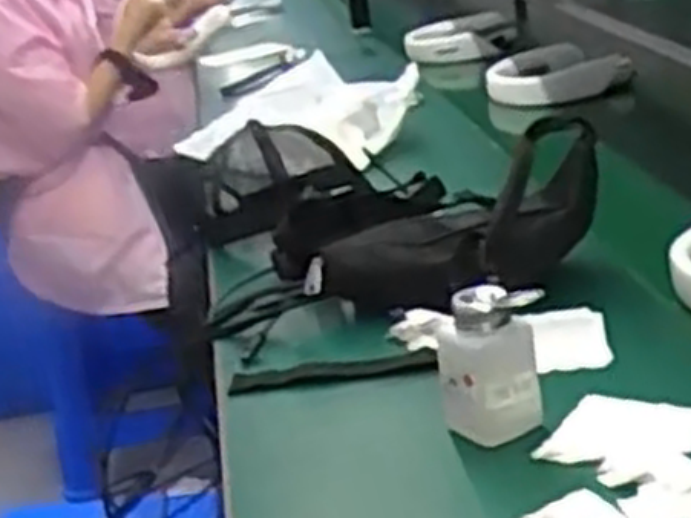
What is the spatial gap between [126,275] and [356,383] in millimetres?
1213

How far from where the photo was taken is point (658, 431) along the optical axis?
2.547ft

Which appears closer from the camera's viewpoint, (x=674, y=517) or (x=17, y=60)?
(x=674, y=517)

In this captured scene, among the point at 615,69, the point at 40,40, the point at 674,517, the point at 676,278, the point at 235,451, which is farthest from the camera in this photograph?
the point at 40,40

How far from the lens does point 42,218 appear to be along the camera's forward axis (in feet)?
7.295

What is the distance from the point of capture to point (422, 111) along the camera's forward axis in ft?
6.112

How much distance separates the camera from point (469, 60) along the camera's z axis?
87.52 inches

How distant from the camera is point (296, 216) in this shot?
1.127m

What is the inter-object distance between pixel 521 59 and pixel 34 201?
0.952 meters

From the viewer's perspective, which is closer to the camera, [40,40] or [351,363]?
[351,363]

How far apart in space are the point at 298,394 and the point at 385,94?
790 mm

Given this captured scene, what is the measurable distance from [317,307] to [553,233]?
0.240m

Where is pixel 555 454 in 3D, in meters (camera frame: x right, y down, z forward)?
(0.142, 0.132, 0.787)

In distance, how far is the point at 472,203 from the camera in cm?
111.5

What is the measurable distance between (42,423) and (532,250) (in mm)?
1969

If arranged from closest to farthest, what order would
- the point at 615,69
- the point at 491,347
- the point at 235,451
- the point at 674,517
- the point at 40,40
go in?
the point at 674,517
the point at 491,347
the point at 235,451
the point at 615,69
the point at 40,40

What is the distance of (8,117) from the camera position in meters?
2.162

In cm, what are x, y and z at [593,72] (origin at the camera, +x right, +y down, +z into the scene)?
(37.9, -28.4, 179.1)

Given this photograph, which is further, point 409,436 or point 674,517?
point 409,436

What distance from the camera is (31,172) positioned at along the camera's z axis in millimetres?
2237

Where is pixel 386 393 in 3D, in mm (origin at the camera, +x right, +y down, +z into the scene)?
(33, 106, 923)

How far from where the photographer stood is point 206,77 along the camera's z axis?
2512mm

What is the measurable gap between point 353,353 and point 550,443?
24.1cm
